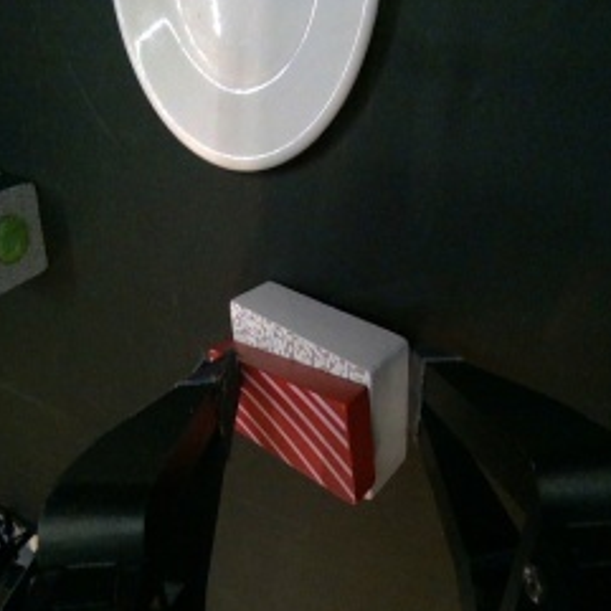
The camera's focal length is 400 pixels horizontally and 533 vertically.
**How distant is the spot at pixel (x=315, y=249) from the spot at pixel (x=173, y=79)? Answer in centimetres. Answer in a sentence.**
A string stretched from the spot at pixel (x=173, y=79) to the spot at pixel (x=315, y=249) would measure 6.5 centimeters.

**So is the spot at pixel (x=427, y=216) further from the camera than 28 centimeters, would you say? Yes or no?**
No.

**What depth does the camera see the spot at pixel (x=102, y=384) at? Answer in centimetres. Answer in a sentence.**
The scene depth at the spot at pixel (x=102, y=384) is 20.9 centimeters.

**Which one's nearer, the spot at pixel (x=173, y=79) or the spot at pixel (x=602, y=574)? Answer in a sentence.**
Of the spot at pixel (x=602, y=574) and the spot at pixel (x=173, y=79), the one nearer the lens is the spot at pixel (x=602, y=574).

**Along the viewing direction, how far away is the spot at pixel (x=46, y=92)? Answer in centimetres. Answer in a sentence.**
The distance from the camera to the spot at pixel (x=46, y=92) is 16.7 centimeters.

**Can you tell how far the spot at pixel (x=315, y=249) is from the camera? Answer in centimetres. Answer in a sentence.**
Looking through the camera, the spot at pixel (x=315, y=249) is about 14.2 centimeters away.

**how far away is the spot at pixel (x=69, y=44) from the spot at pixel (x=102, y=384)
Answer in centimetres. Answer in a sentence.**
In the real scene, the spot at pixel (x=102, y=384) and the spot at pixel (x=69, y=44) are separated by 12.2 centimeters, point to point.

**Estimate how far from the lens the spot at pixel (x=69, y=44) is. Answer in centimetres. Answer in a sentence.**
The camera is separated from the spot at pixel (x=69, y=44) by 15.6 centimeters.

